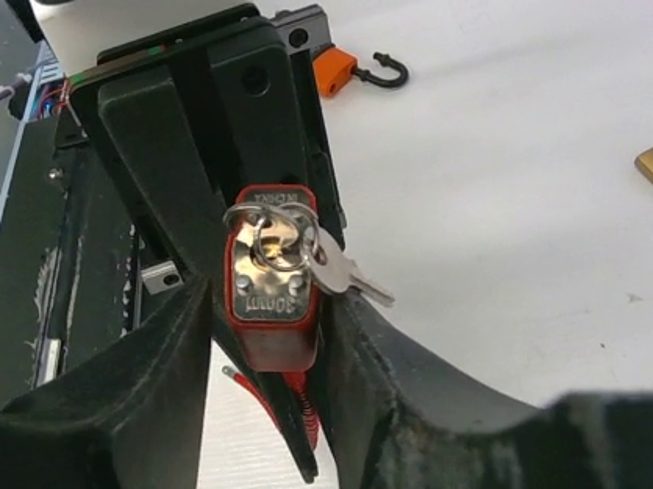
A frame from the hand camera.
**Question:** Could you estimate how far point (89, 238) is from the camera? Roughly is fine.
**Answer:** 46 centimeters

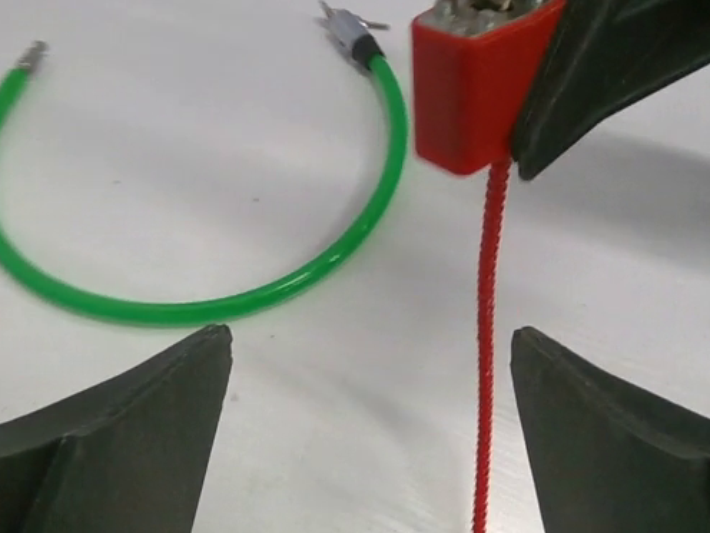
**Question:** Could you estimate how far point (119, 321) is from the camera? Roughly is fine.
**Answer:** 31 centimeters

